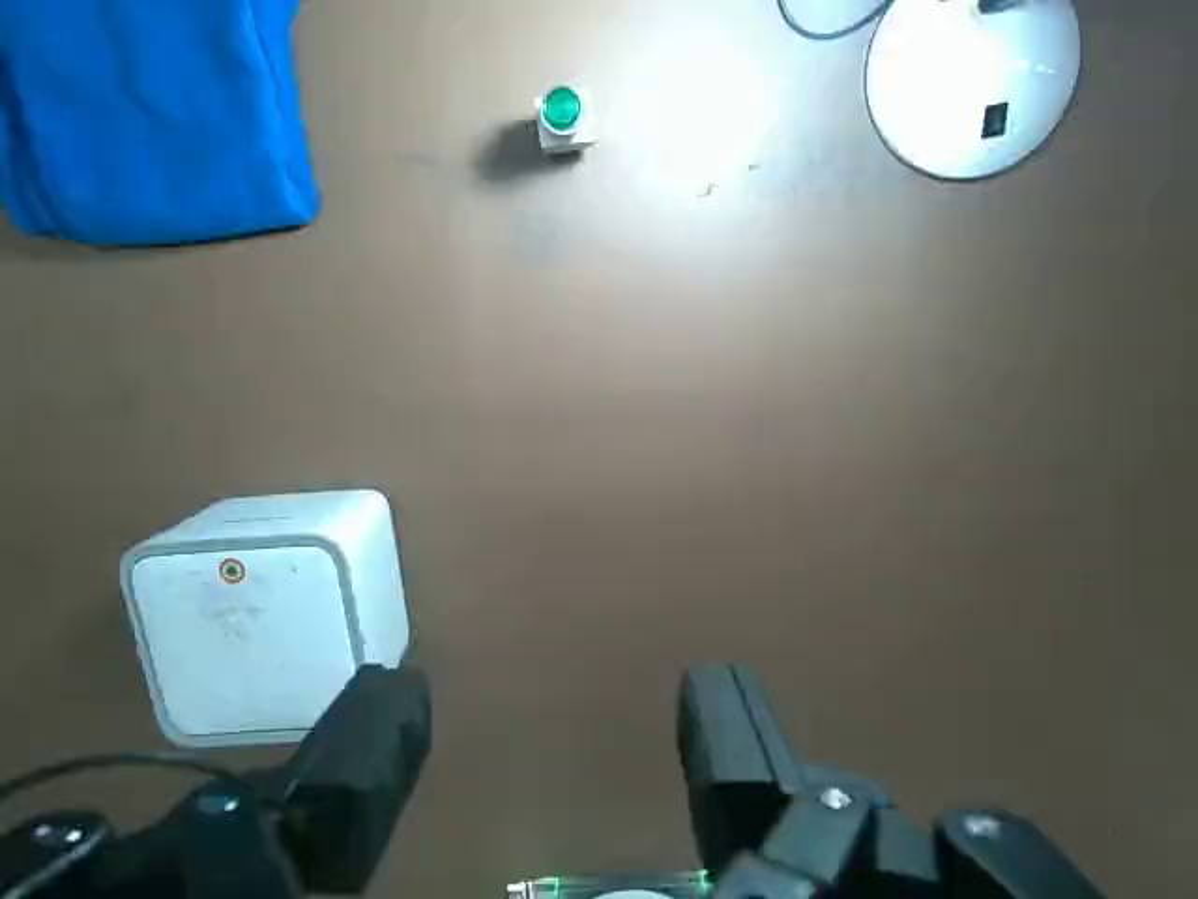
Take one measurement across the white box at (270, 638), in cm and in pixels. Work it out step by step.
Actual size ≈ 17.8 cm
Edges: (248, 498), (287, 740)
Size in the image = √((287 − 248)² + (740 − 498)²) = 245 px
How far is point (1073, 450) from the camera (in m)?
0.56
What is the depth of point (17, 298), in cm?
52.9
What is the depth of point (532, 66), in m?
0.49
